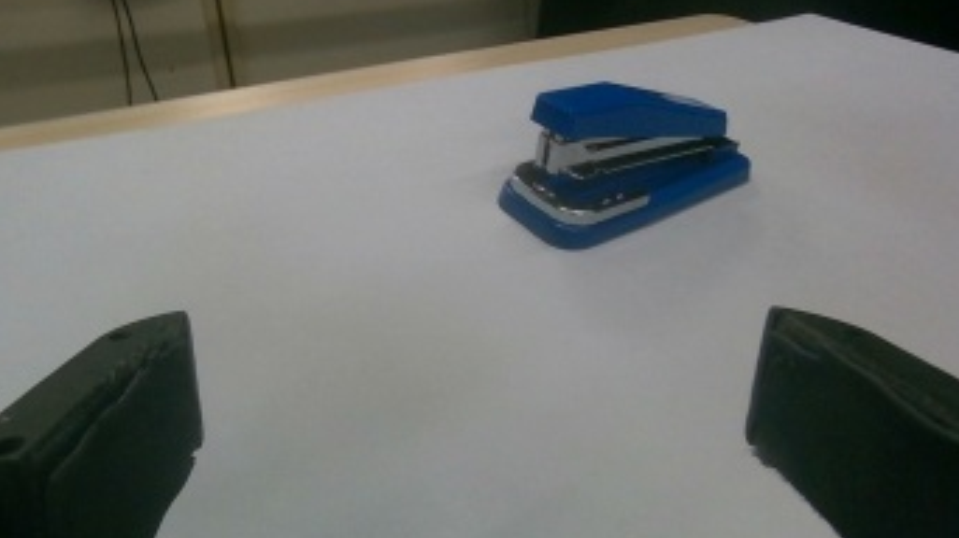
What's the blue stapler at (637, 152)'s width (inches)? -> roughly 2.6 inches
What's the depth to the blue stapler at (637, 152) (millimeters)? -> roughly 288 millimeters
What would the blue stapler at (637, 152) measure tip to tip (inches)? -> roughly 4.4 inches
